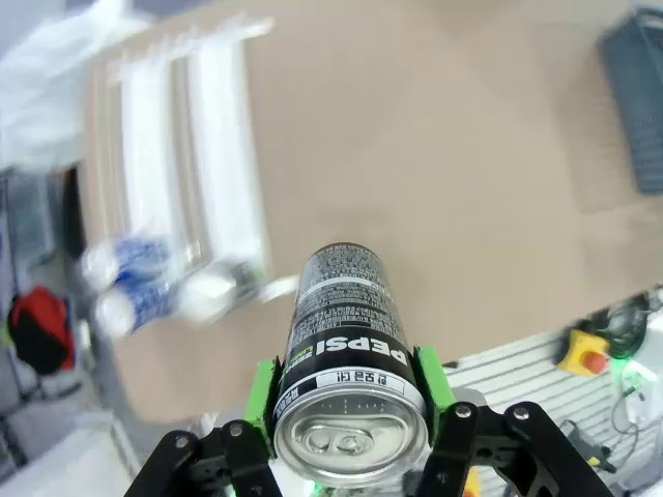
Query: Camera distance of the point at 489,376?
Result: Approximately 63.2 cm.
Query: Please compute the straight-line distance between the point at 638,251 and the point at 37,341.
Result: My estimate is 189.7 cm.
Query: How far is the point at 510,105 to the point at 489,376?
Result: About 46.5 cm, straight-line.
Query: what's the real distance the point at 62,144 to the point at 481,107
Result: Approximately 98.6 cm.
